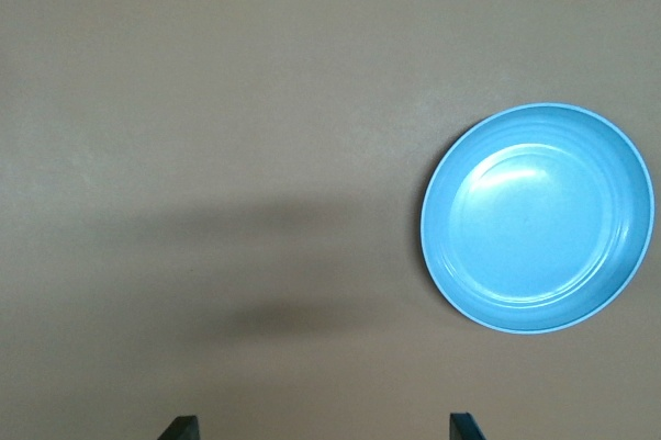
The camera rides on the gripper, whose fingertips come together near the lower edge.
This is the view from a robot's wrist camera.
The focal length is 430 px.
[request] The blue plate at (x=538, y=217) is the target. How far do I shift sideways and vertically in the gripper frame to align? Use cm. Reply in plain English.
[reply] The sideways and vertical offset from the gripper's axis to the blue plate at (x=538, y=217) is 17.7 cm to the right and 7.7 cm up.
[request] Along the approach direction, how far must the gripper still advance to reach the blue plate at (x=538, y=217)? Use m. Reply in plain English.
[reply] To be level with the blue plate at (x=538, y=217), the gripper must still advance 0.221 m.
